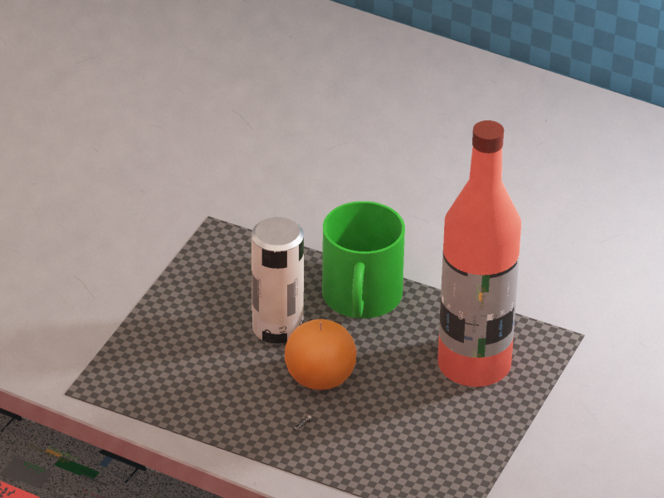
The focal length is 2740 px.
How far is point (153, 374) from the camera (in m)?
2.803
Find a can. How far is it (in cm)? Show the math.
Position in the image: (277, 279)
Edges: (251, 280), (303, 280)
Apparent size = 303 − 251 = 52 px
True size ≈ 5.2 cm
Distance from the camera = focal length × true size / apparent size = 2740 × 5.2 / 52 = 274.0 cm
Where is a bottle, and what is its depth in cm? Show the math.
Position in the image: (480, 270)
Edges: (443, 251), (519, 255)
Apparent size = √((519 − 443)² + (255 − 251)²) = 76 px
True size ≈ 7.5 cm
Distance from the camera = focal length × true size / apparent size = 2740 × 7.5 / 76 = 270.4 cm
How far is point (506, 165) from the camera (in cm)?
307.6
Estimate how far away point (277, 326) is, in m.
2.819
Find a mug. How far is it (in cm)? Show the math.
Position in the image: (363, 259)
Edges: (361, 318), (364, 201)
Apparent size = √((364 − 361)² + (318 − 201)²) = 117 px
True size ≈ 12.3 cm
Distance from the camera = focal length × true size / apparent size = 2740 × 12.3 / 117 = 288.1 cm
